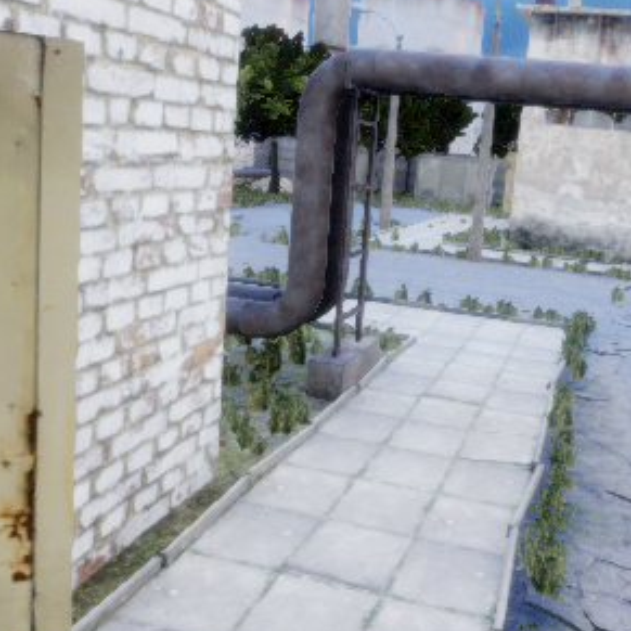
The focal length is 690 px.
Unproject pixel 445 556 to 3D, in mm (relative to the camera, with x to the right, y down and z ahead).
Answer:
(1359, 2383, 7102)

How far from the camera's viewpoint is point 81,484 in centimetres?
659

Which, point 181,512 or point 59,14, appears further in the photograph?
point 181,512

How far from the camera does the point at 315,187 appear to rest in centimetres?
1061

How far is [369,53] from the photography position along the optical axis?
986 centimetres

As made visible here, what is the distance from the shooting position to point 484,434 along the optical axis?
9.86 metres

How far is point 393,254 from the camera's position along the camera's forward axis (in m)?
25.4

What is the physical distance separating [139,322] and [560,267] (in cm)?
2033

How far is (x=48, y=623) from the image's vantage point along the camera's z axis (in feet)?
10.4

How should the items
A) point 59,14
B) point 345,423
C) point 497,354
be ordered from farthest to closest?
point 497,354
point 345,423
point 59,14

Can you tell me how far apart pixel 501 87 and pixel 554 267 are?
645 inches

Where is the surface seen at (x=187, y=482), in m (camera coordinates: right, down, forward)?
(-1.26, 1.75, 8.17)

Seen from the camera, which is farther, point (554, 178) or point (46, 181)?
point (554, 178)

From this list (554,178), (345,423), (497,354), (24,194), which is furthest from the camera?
(554,178)

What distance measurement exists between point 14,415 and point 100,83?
3.73 meters

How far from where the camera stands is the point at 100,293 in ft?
20.8

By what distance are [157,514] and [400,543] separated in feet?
8.09

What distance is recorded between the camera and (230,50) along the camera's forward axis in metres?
7.40

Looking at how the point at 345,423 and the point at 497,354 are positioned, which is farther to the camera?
the point at 497,354

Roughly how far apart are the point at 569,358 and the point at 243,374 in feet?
20.0

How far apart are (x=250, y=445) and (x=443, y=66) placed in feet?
18.9

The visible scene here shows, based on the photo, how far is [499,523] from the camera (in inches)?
302

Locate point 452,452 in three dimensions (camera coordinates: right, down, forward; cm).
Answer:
(190, 182, 939)
